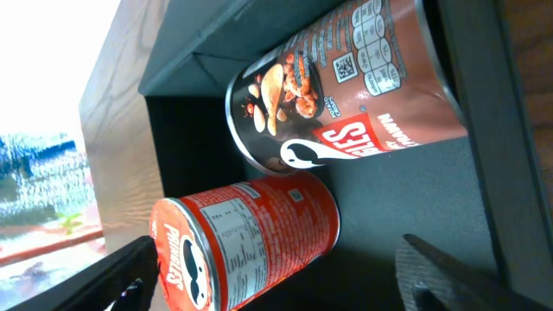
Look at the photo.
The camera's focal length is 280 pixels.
how far forward along the tool axis is the red can near (238,233) relative to the finger tips
3.6 centimeters.

The red can near (238,233) right of the gripper? (Y/N)
N.

